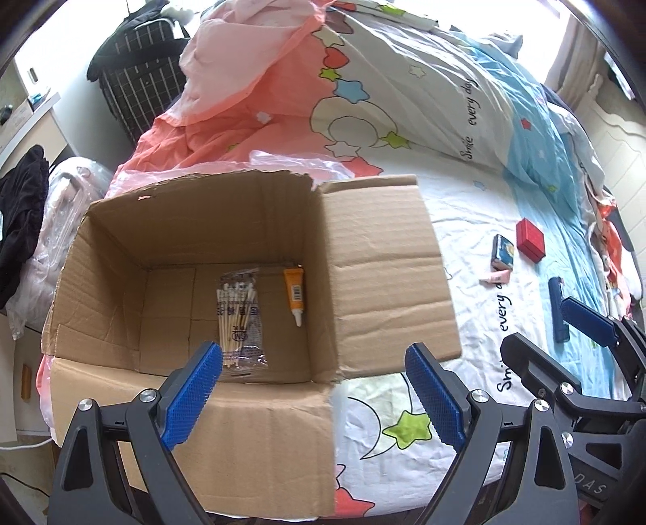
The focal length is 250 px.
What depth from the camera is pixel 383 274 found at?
0.501ft

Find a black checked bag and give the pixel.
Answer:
[141, 81]

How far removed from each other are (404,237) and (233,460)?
7.04 inches

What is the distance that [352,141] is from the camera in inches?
17.88

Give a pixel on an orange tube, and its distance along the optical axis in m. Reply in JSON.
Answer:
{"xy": [295, 295], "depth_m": 0.296}

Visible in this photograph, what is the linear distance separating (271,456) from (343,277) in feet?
0.384

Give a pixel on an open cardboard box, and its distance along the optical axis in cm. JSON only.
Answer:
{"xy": [384, 259], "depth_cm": 15.6}

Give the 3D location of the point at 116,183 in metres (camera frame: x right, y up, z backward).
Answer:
(-0.305, 0.143, -0.275)

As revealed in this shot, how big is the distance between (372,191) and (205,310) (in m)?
0.240

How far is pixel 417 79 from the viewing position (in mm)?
333

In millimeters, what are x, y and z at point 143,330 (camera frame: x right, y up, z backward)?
(-228, -73, -272)

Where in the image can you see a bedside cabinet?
[32,121]

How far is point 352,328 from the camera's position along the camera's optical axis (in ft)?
0.470

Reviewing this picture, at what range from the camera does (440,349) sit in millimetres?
135

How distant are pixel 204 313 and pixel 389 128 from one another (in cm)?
49.9

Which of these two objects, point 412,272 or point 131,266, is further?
point 131,266

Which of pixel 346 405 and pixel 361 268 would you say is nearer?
pixel 361 268

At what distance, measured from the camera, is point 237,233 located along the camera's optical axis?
0.847ft

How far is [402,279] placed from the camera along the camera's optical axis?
0.151 m

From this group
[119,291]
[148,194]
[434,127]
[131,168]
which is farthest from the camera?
[434,127]

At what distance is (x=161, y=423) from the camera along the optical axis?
58 millimetres
